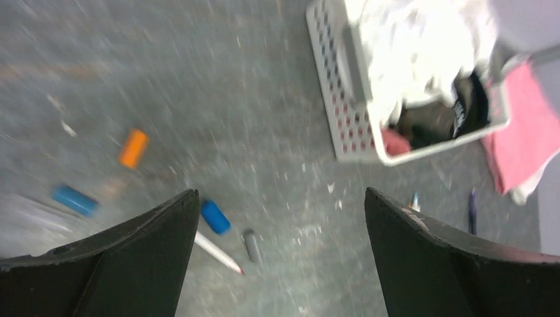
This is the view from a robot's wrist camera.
Prompt: With x increasing toward the image's left edge, which of the small grey cap at (x=250, y=244) or the orange cap at (x=133, y=148) has the larger x?
Response: The orange cap.

Prompt: Dragging a cursor across the photo from the left edge to the right edge, which would it pass first, the small grey cap at (x=250, y=244) or the orange cap at (x=133, y=148)?
Response: The orange cap.

